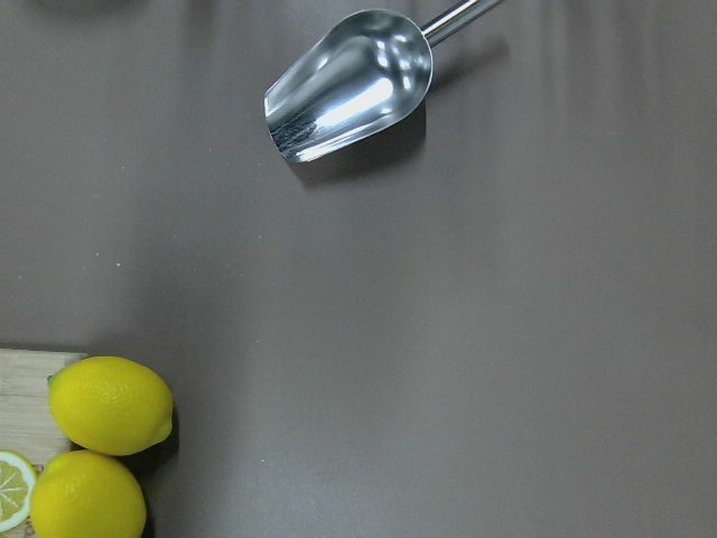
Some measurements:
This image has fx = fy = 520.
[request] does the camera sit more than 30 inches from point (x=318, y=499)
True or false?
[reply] False.
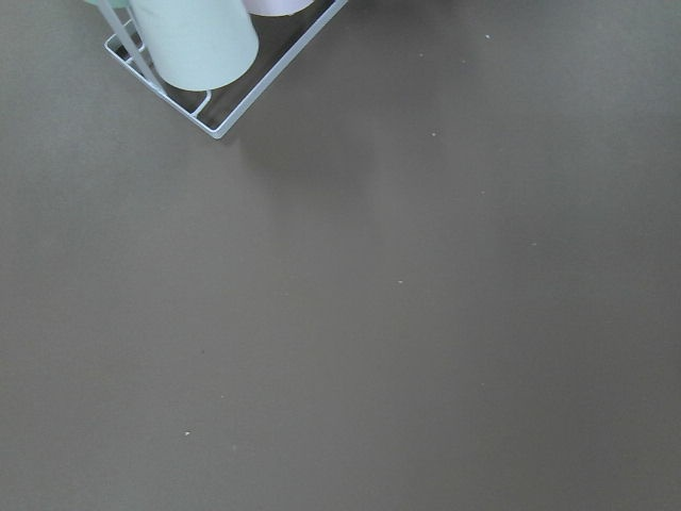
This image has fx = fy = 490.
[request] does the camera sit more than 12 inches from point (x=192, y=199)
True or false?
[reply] True.
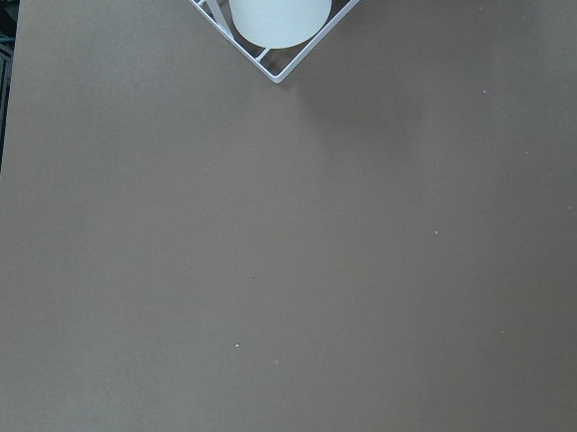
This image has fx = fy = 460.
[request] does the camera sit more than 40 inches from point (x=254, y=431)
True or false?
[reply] False.
